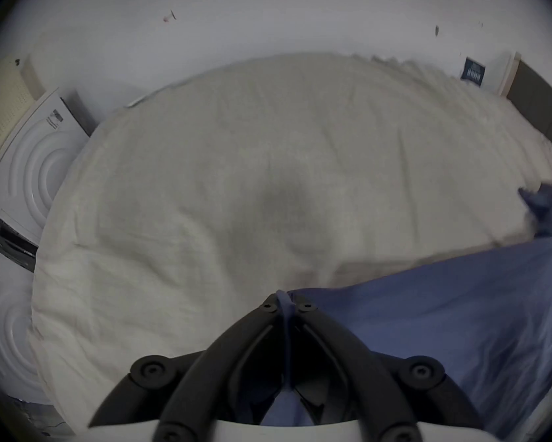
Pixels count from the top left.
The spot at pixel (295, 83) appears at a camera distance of 314 millimetres.
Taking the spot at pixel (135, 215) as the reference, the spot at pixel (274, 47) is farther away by 243 millimetres.
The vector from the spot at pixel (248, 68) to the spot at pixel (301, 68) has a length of 150 millimetres.
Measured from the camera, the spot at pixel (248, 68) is 395 millimetres away.
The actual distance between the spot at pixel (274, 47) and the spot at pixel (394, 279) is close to 724 millimetres.
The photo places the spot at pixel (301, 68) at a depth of 354 millimetres.
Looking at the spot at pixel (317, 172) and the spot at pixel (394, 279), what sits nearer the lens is the spot at pixel (394, 279).
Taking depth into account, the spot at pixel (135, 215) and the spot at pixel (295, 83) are 373 millimetres apart.
